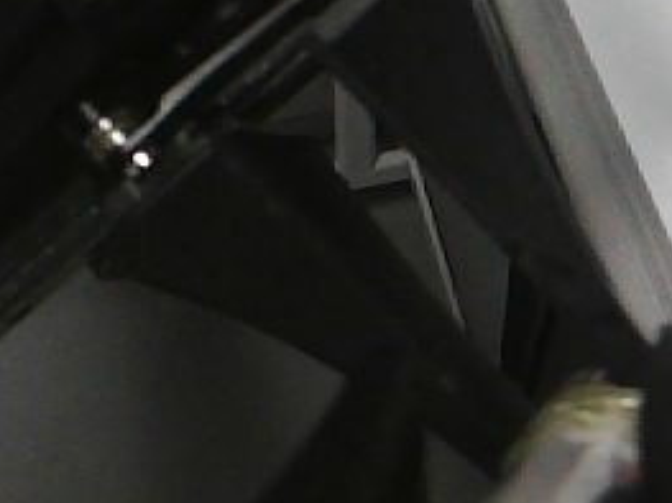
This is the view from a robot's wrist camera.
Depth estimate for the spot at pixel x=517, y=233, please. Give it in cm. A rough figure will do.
Roughly 16 cm from the viewpoint.
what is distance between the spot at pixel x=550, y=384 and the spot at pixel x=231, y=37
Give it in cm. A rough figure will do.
About 7 cm, straight-line.
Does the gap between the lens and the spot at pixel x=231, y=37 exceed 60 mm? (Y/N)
Y
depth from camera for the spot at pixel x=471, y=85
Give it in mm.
159 mm.
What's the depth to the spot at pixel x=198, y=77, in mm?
Roughly 157 mm from the viewpoint.
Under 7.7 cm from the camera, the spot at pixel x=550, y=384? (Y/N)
N
